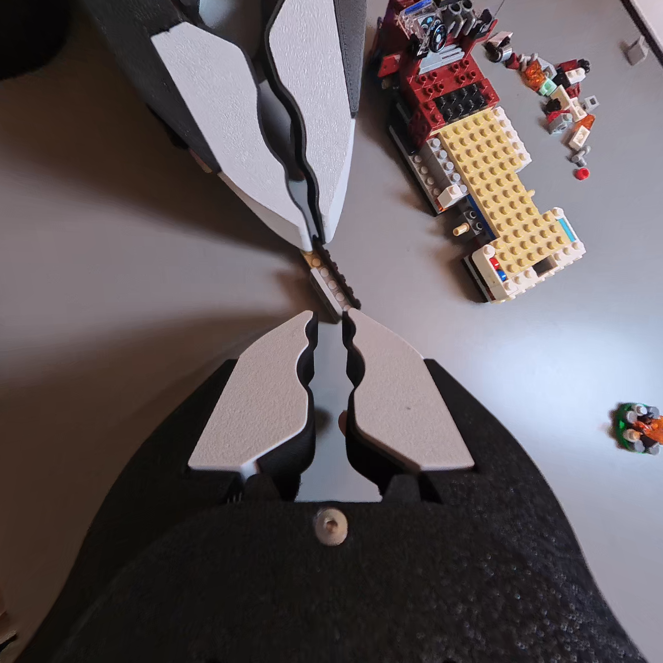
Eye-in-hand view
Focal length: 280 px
What depth would a depth sensor at the camera report for the spot at (526, 77)?
Roughly 20.6 centimetres from the viewpoint.
what is distance of the spot at (212, 126) to the camera
About 10.6 centimetres.
Next: the spot at (105, 392) or the spot at (572, 156), which is closer to the camera?
The spot at (105, 392) is nearer the lens.
